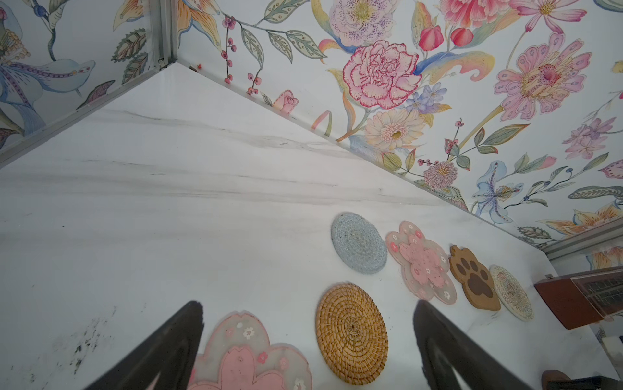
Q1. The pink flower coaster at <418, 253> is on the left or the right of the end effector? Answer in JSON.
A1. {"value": "right"}

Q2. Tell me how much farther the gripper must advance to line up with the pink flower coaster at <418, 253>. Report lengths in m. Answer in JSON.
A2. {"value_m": 0.265}

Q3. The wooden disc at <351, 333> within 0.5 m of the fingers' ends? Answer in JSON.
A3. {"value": true}

